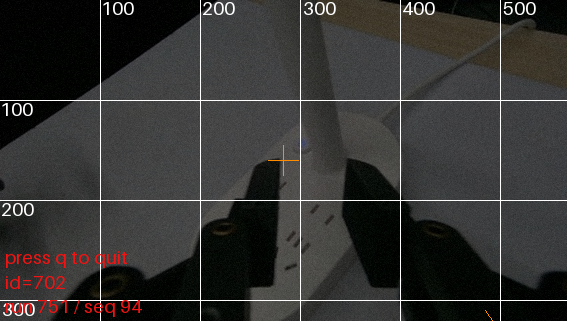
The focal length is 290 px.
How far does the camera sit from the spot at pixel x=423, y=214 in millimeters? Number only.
205

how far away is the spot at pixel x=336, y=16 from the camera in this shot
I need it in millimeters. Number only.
398

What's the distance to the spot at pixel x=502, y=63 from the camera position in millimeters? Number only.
265

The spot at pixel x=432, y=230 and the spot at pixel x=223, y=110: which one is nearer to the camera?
spot at pixel x=432, y=230

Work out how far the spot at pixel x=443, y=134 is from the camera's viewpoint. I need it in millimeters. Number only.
237

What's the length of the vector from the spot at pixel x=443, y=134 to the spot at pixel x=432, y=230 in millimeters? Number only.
195

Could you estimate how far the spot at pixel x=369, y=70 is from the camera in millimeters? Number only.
303

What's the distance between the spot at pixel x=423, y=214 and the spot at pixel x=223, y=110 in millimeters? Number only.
231

